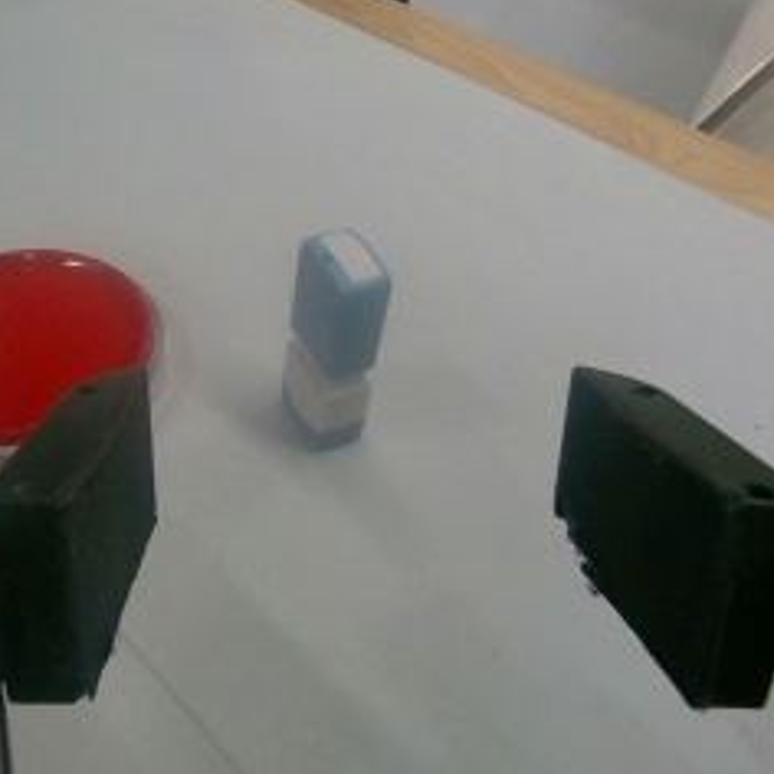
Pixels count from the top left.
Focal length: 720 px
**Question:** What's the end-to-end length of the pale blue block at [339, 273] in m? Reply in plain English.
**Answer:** Along its longest axis, the pale blue block at [339, 273] measures 0.036 m.

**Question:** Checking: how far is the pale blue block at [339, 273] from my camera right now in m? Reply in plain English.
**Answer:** From the lens, the pale blue block at [339, 273] is about 0.163 m away.

